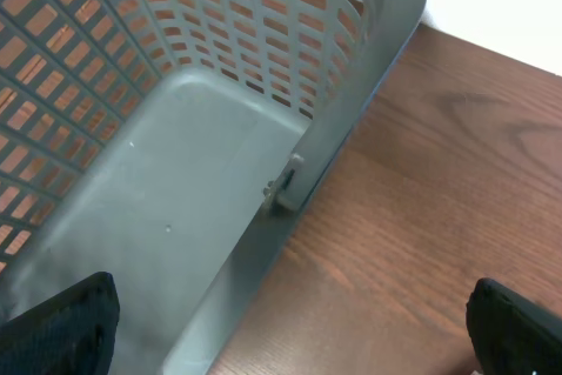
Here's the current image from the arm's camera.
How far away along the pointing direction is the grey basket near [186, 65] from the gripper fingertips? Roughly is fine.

39 centimeters

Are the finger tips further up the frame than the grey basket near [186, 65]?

no

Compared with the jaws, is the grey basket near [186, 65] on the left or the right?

left

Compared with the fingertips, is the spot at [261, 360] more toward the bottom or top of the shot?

bottom

